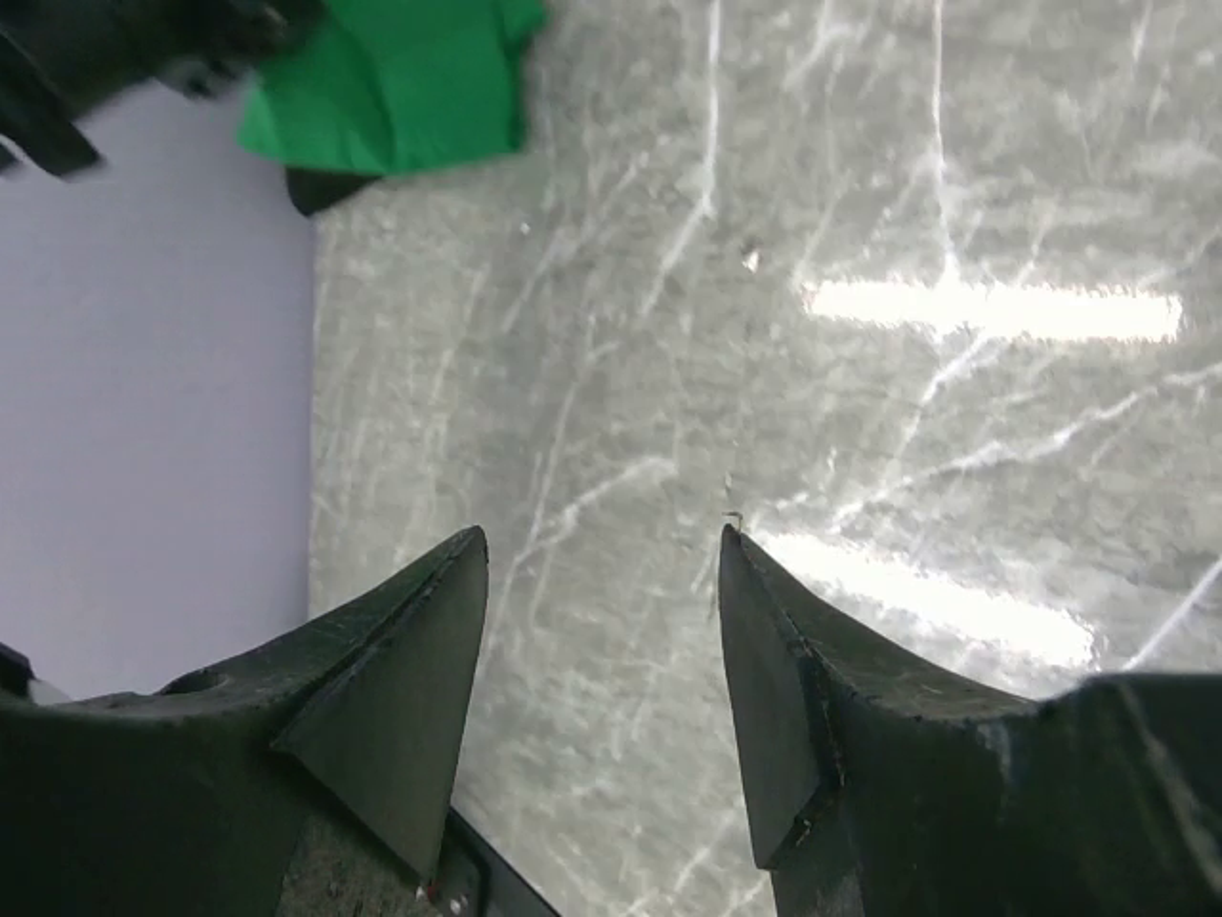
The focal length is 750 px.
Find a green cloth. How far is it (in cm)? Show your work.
Position in the image: (401, 86)
Opposite edges: (254, 87), (520, 87)
Size in the image = 520 - 254 = 266 px
Physical size ~ 15.0 cm
Depth = focal length * physical size / size in the image = 750 * 15.0 / 266 = 42.3 cm
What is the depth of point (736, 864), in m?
0.372
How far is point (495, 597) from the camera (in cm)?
51.2
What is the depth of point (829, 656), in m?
0.084
